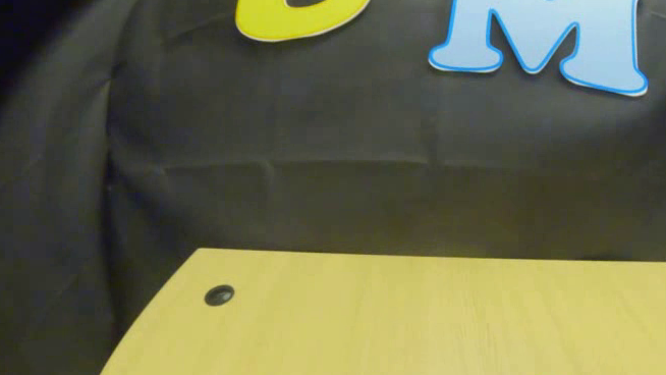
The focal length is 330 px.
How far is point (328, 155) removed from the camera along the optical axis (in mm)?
648

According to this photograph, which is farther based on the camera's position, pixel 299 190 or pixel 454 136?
pixel 299 190

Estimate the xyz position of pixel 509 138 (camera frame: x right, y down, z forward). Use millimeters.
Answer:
(305, -114, 521)

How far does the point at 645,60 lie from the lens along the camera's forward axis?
366mm

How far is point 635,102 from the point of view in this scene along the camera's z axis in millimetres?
404

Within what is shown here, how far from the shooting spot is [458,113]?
54.2cm

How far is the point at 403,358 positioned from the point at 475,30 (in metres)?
0.605

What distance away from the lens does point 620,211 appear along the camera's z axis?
471 mm

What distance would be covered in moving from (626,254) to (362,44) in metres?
0.761

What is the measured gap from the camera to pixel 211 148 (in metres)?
0.736

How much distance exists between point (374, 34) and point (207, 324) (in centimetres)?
61.9

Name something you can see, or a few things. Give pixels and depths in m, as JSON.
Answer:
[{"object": "table", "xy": [454, 320], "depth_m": 0.406}]

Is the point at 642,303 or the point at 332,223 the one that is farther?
the point at 332,223

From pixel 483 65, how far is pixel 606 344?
559 millimetres

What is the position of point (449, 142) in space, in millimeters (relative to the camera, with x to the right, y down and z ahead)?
(204, -98, 562)

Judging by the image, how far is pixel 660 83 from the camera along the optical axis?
365 millimetres

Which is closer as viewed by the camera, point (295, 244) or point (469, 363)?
point (469, 363)

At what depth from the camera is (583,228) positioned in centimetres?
51.4
